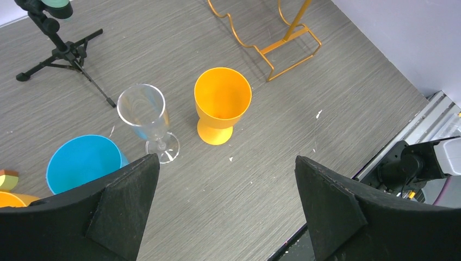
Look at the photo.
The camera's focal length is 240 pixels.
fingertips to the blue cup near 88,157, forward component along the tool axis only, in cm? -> The along-axis distance from the fingertips to the blue cup near 88,157 works out to 10.5 cm.
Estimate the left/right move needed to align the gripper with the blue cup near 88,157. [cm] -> The TCP must translate sideways to align with the blue cup near 88,157, by 20.0 cm to the left.
